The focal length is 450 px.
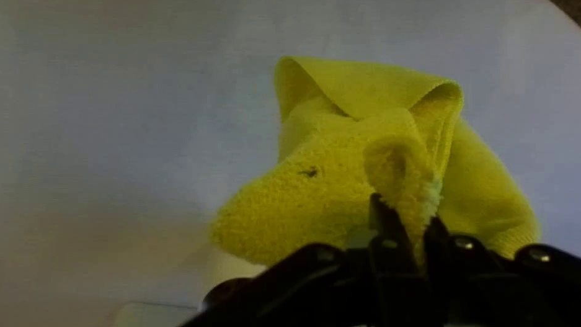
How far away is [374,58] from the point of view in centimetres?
46.3

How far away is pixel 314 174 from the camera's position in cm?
16.8

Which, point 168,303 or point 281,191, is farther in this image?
point 168,303

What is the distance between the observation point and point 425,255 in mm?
141

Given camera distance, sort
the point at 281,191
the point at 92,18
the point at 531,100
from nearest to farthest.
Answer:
the point at 281,191, the point at 92,18, the point at 531,100

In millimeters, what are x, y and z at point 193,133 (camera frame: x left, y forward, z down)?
(99, 474, -31)

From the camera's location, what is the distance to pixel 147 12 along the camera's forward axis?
42.4 cm

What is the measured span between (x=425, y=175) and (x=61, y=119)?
404mm

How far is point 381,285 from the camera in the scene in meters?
0.101

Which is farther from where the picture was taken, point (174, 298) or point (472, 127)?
point (174, 298)

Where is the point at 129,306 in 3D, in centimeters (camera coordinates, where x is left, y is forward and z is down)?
(18.6, 54.4, 16.7)

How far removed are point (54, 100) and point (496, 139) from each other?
1.545ft

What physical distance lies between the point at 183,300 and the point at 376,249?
1.565 ft

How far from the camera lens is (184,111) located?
465 mm

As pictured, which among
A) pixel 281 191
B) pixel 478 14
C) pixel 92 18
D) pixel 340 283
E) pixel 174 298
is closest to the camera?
pixel 340 283

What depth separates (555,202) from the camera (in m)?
0.565

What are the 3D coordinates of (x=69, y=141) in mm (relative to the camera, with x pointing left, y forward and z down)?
(218, 465, -22)

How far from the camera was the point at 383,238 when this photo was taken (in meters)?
0.130

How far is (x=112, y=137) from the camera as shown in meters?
0.467

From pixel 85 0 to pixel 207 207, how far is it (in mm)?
233

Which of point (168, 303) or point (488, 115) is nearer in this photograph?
point (488, 115)

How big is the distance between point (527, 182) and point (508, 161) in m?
0.044
